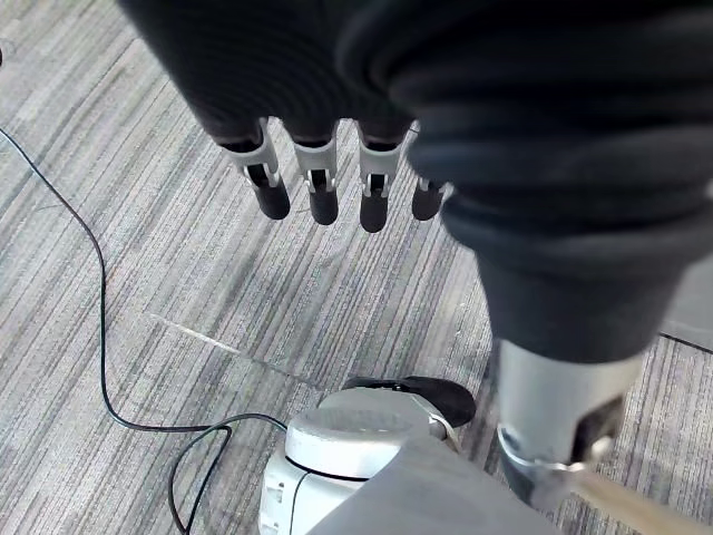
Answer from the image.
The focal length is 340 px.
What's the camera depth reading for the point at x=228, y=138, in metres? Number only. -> 0.107
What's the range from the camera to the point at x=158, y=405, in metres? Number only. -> 0.516
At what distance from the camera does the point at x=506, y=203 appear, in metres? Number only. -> 0.061
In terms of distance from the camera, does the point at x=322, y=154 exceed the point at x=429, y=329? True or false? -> false
